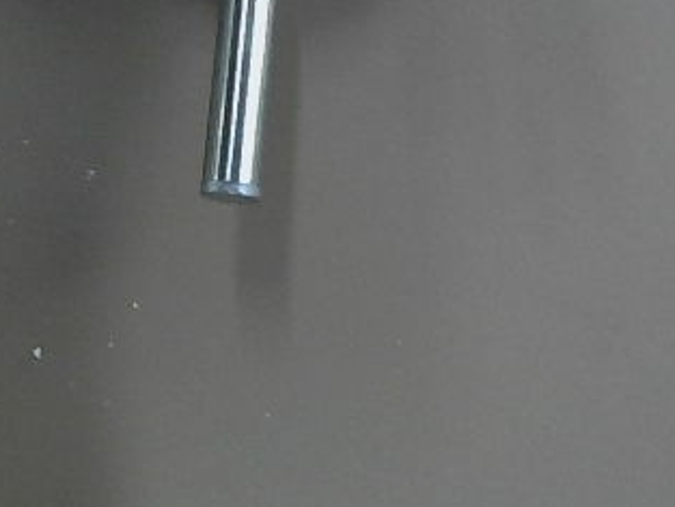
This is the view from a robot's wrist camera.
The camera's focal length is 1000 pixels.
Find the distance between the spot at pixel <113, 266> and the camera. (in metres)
0.365 metres
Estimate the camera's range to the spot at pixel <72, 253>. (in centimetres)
36.5 centimetres
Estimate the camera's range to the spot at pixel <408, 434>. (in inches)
14.4 inches
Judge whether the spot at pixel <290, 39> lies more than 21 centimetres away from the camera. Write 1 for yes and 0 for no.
1
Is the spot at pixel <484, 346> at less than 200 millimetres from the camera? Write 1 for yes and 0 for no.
0
